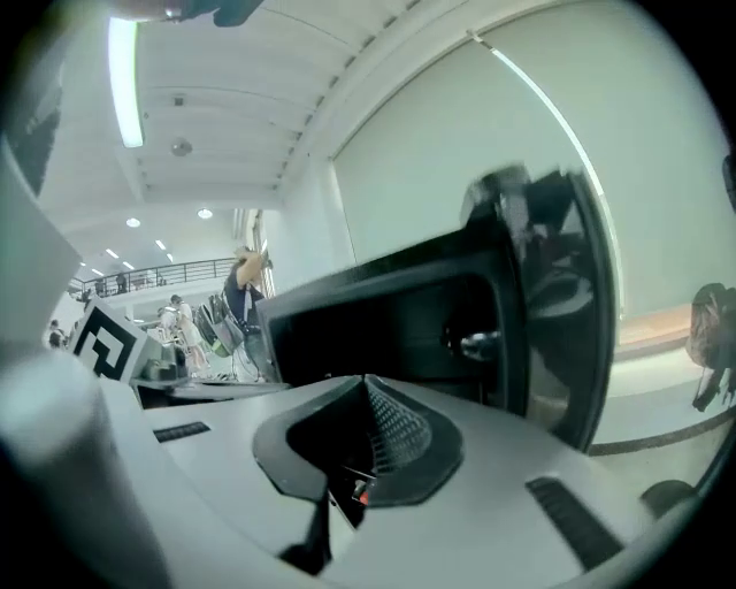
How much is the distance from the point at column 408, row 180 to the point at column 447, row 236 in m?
About 1.24 m
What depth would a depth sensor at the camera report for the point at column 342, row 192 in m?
About 1.66 m
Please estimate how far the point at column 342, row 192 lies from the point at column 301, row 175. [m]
About 0.68 m
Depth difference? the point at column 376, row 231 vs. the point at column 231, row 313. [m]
About 0.40 m
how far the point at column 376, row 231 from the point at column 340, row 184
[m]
About 0.76 m
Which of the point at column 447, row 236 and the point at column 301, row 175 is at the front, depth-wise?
The point at column 447, row 236
